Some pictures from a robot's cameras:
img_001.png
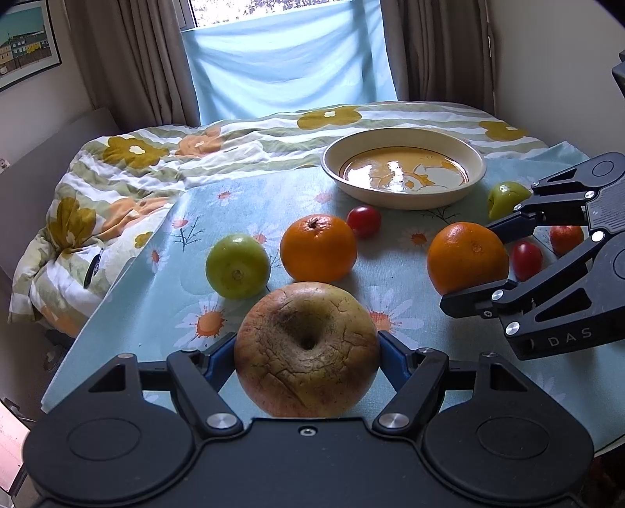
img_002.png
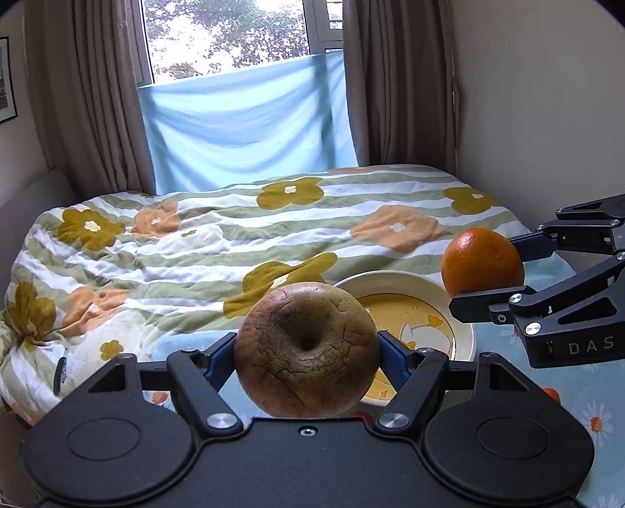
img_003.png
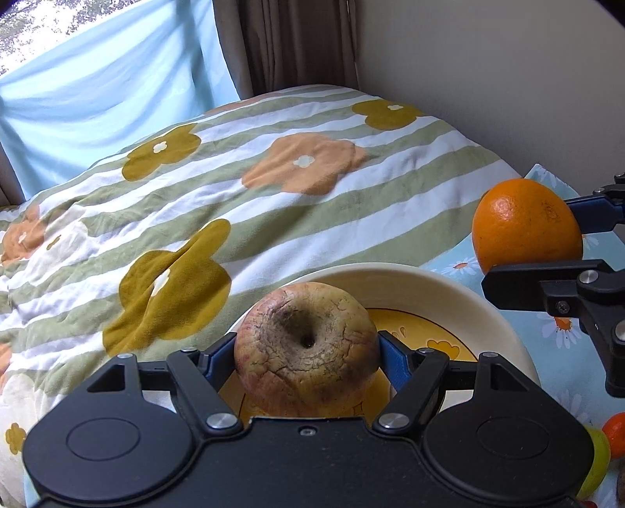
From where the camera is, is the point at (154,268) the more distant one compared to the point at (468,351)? Yes
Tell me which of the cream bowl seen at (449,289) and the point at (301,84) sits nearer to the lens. The cream bowl seen at (449,289)
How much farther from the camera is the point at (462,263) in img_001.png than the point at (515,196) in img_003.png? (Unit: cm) 6.4 cm
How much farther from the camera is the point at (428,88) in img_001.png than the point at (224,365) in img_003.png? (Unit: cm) 109.2 cm
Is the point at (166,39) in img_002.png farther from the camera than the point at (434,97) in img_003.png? Yes
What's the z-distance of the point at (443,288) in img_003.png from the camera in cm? 17.2 cm
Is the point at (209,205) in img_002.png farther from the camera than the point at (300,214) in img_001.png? Yes
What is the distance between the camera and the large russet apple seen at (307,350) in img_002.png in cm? 12.3 cm
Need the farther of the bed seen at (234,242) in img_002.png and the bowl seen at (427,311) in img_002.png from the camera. The bed
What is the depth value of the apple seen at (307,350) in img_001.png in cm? 12.2 cm
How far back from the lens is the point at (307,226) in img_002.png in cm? 93.8 cm
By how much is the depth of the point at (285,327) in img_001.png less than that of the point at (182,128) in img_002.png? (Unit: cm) 120.2 cm
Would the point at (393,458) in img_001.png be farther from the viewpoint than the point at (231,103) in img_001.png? No
